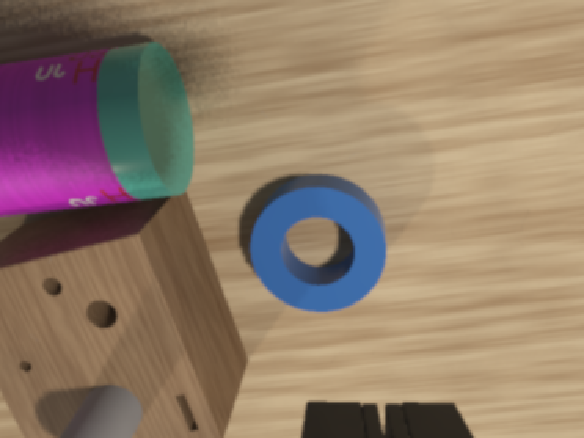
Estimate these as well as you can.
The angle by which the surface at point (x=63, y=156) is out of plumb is 85°.
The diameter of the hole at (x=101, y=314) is 0.012 m.
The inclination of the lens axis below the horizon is 68°.
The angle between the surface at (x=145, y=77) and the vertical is 1°.
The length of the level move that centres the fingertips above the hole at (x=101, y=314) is 0.119 m.
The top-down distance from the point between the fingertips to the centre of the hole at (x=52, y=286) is 0.130 m.
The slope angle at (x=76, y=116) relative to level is 20°.
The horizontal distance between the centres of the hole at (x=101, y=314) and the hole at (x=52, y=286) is 0.021 m.
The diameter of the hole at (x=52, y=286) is 0.008 m.
